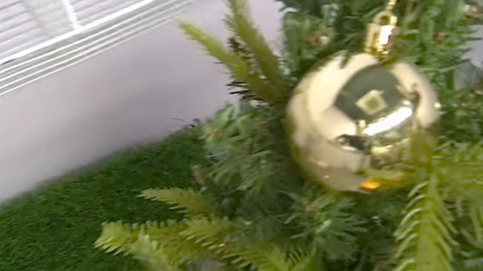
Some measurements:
Input: Give me the range from the camera to the gold bauble at [365, 101].
Output: The depth is 171 mm.
Input: Tell me how wide the gold bauble at [365, 101] is.
Output: It measures about 47 mm.
